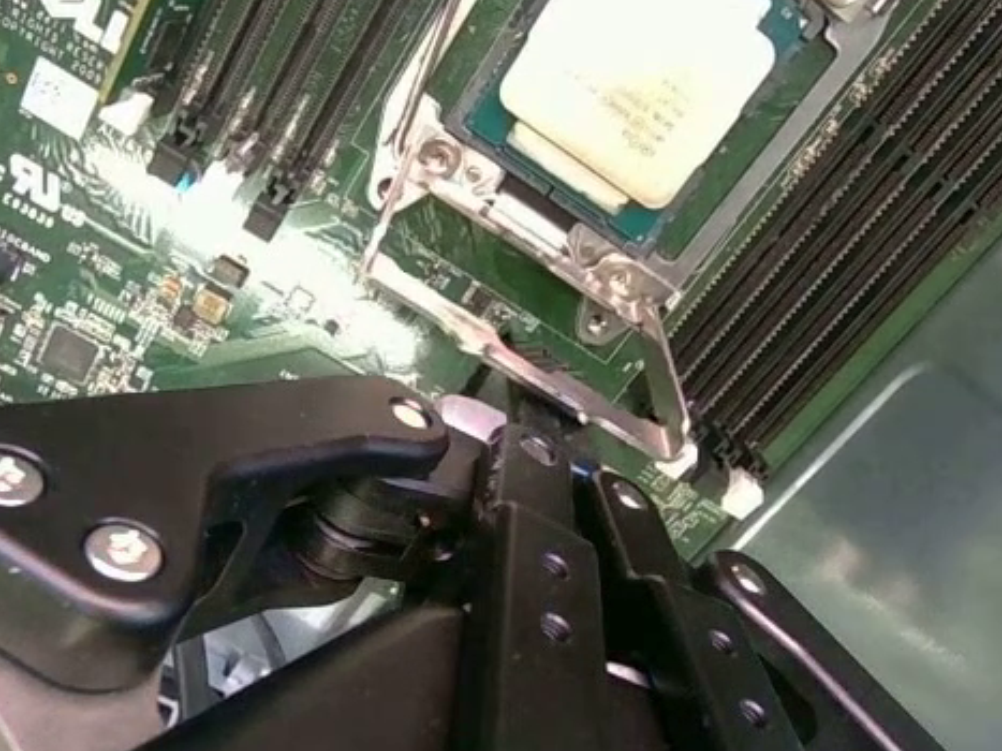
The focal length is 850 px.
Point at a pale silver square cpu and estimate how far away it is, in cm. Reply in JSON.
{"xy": [644, 69], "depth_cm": 16.6}
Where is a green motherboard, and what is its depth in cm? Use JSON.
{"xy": [67, 211], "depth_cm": 18.7}
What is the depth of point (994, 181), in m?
0.18
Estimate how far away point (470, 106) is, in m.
0.17
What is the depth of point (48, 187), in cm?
18.4
